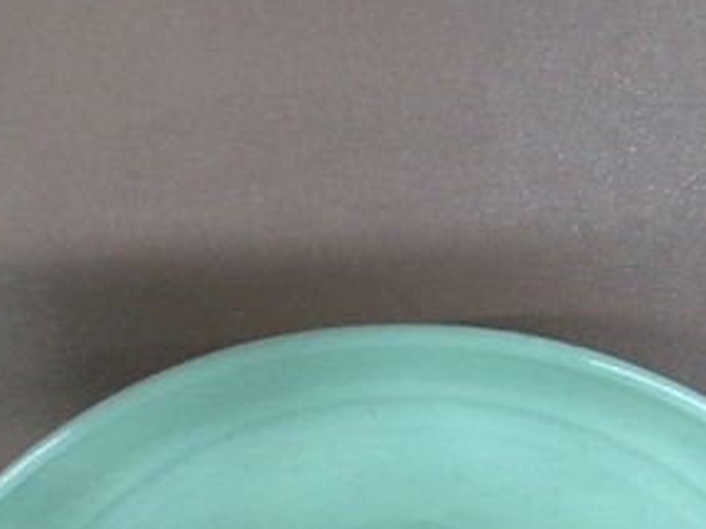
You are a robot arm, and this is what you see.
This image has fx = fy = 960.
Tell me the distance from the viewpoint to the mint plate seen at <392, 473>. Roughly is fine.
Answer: about 17 centimetres
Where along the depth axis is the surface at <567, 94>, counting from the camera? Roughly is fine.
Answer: about 17 centimetres
